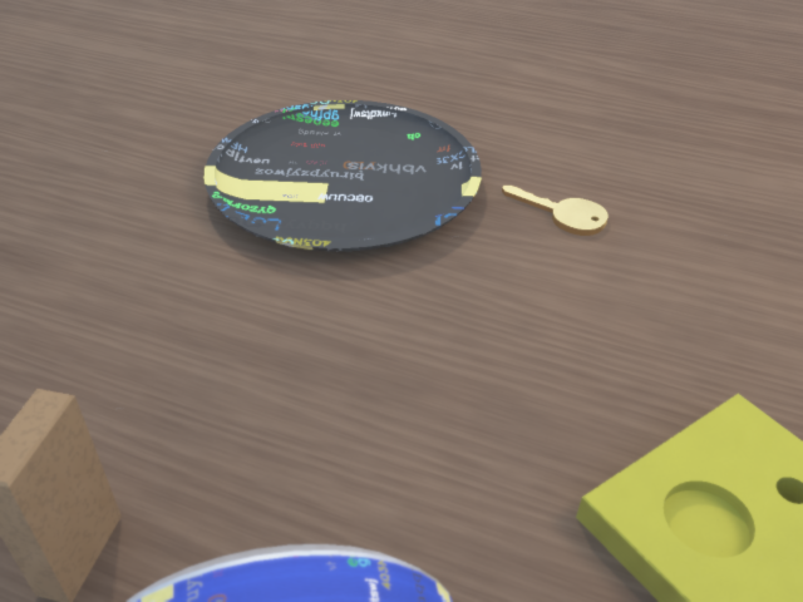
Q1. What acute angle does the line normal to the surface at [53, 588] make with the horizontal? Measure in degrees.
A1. 0

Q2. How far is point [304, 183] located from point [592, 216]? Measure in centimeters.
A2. 14.4

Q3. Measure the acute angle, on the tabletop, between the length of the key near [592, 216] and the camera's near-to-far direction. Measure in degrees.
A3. 66

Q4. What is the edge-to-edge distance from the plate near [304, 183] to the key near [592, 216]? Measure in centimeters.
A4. 1.3

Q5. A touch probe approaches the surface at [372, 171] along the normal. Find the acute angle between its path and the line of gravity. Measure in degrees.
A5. 0

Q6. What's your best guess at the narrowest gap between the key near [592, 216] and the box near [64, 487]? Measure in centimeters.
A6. 23.1

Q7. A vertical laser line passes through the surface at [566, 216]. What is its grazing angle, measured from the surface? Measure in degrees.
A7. 89

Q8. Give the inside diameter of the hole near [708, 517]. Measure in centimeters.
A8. 2.7

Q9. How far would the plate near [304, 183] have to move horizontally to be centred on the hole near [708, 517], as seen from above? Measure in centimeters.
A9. 24.0

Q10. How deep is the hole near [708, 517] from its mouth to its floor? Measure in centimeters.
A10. 0.5

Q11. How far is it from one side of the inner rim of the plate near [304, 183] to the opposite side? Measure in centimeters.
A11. 12.9

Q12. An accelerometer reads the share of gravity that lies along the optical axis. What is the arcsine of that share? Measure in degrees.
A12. 41

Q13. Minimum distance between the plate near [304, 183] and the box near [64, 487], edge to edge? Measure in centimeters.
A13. 13.9

